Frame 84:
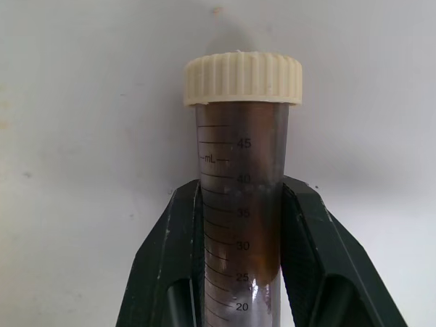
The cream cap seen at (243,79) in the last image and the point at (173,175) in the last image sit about 0.048 m from each other.
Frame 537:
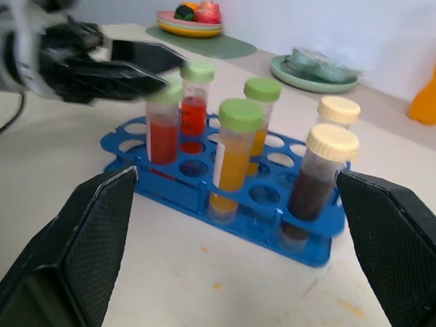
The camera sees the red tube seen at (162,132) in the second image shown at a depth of 0.256 m.
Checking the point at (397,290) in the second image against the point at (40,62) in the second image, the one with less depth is the point at (397,290) in the second image.
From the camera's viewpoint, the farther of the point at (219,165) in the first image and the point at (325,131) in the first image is the point at (325,131) in the first image.
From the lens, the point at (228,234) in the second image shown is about 0.272 m away.
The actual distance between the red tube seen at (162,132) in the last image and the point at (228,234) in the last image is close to 0.113 m.
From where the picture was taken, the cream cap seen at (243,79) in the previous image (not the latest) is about 0.070 m away.
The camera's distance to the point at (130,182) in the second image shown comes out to 0.090 m.
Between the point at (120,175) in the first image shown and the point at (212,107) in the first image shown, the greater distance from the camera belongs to the point at (120,175) in the first image shown.
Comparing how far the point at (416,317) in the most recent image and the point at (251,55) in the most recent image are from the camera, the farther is the point at (251,55) in the most recent image.
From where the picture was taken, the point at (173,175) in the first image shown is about 0.105 m away.
